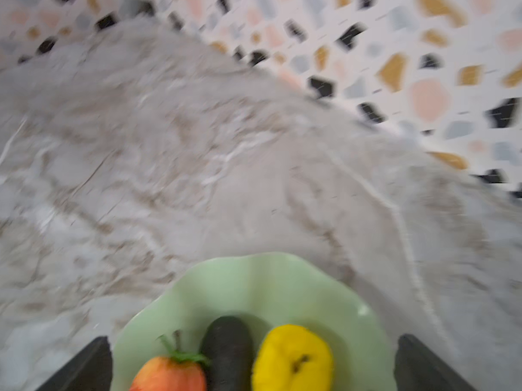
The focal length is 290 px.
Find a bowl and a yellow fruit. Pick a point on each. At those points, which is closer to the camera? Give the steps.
Bowl: pixel (271, 289), depth: about 26.9 cm
Yellow fruit: pixel (291, 379), depth: about 20.8 cm
Depths: 20.8 < 26.9
Answer: yellow fruit
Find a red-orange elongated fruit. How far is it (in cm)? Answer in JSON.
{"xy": [168, 389], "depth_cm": 18.8}
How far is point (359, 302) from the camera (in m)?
0.244
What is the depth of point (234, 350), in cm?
23.4
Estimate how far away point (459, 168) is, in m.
0.448
